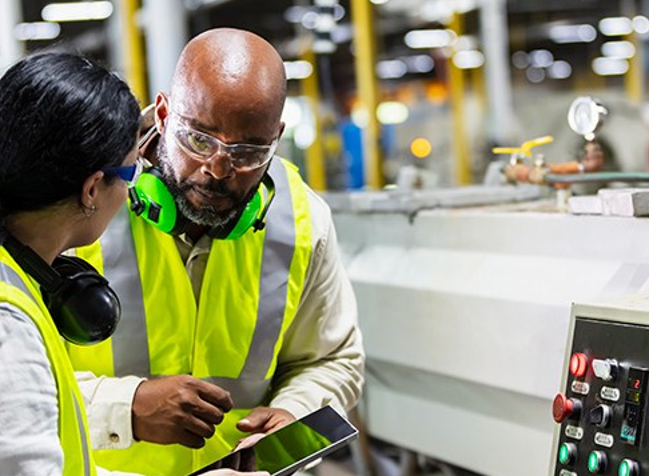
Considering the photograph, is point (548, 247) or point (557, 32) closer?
point (548, 247)

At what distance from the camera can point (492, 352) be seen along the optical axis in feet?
6.70

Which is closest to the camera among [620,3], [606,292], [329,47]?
[606,292]

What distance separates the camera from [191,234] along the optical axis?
1.80 m

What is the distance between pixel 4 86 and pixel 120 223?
48 cm

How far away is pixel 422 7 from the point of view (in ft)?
42.3

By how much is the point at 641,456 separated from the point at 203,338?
0.71 meters

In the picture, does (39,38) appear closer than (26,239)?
No

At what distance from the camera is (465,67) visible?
17992 mm

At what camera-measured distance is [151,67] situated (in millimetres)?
5797

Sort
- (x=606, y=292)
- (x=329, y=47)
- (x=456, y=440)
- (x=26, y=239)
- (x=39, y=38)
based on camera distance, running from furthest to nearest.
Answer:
1. (x=39, y=38)
2. (x=329, y=47)
3. (x=456, y=440)
4. (x=606, y=292)
5. (x=26, y=239)

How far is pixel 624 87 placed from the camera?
2194cm

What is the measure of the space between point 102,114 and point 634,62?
1222cm

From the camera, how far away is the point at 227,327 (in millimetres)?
1831

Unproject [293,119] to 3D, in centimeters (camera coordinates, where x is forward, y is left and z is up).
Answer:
(710, 18, 70)

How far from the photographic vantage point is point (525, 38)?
18.1 m

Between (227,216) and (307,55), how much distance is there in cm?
972

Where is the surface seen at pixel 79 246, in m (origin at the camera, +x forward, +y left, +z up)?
(1.40, 0.28, -0.01)

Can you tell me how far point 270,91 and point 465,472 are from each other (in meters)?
1.58

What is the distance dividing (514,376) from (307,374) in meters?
0.35

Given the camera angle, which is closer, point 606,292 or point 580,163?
point 606,292

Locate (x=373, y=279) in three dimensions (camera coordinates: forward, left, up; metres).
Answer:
(2.53, -0.10, -0.09)

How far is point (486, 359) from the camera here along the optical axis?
206 cm
